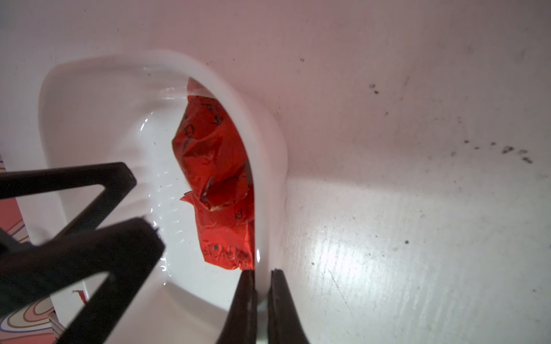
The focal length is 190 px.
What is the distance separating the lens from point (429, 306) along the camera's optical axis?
117 mm

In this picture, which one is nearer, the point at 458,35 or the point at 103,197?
the point at 458,35

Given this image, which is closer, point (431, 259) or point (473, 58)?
point (473, 58)

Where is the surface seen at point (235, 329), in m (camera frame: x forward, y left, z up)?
(0.061, 0.010, -0.046)

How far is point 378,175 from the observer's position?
11.1 cm

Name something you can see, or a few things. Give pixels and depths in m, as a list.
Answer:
- bags [214, 149]: 0.108 m

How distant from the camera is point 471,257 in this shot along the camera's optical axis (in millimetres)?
103

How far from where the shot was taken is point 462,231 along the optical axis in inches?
4.00

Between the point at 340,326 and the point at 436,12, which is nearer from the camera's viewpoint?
the point at 436,12

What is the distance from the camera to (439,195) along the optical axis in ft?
0.334

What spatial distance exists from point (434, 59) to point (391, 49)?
19 mm

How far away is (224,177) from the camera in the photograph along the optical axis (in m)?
0.114

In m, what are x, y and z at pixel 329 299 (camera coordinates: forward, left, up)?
(0.144, -0.046, -0.089)

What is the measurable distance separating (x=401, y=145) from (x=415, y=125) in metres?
0.011

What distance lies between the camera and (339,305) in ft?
0.466

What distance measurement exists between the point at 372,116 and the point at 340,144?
2.2 centimetres

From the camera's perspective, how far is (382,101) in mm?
102

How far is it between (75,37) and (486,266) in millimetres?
363
